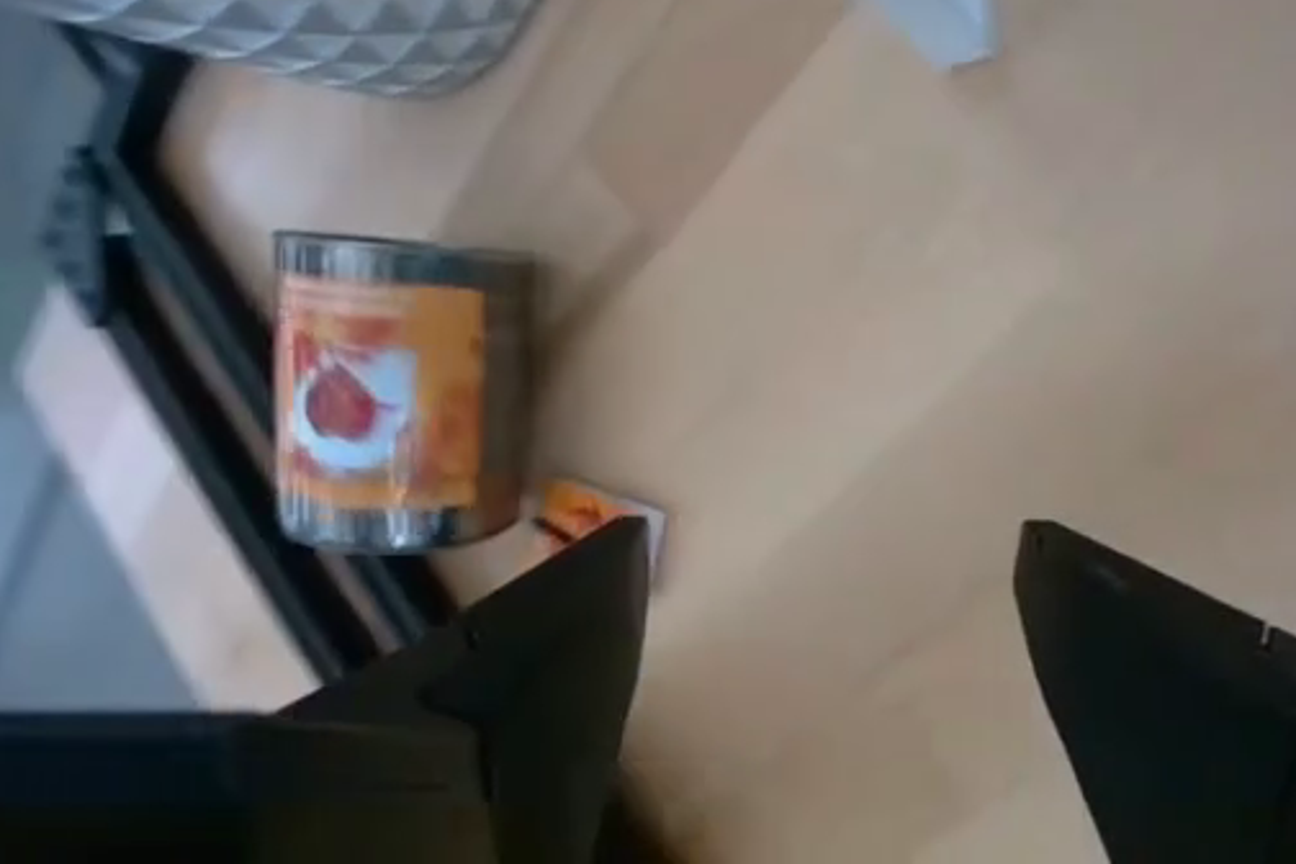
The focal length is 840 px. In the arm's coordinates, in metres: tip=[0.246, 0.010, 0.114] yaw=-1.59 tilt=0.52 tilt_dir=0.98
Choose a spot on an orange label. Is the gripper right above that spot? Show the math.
Orange label: pixel (376, 340)
Where the gripper would land: (997, 447)
Error right in the image ~ -0.167 m
Error up in the image ~ 0.030 m
Image right, in the arm's axes = (cos(yaw), sin(yaw)) = (cos(-1.59), sin(-1.59)) = (-0.019, -1.000)
Image up, in the arm's axes = (-sin(yaw), cos(yaw)) = (1.000, -0.019)
Move = error right * image right + error up * image up = -0.167 * (-0.019, -1.000) + 0.030 * (1.000, -0.019) = (0.033, 0.166) m
Goal = tip + move = (0.246, 0.010) + (0.033, 0.166) = (0.279, 0.176) m
Distance to move = sqrt(0.033**2 + 0.166**2) = 0.169 m
Lined up (within 0.02 m)? 0.169 >= 0.02, so no
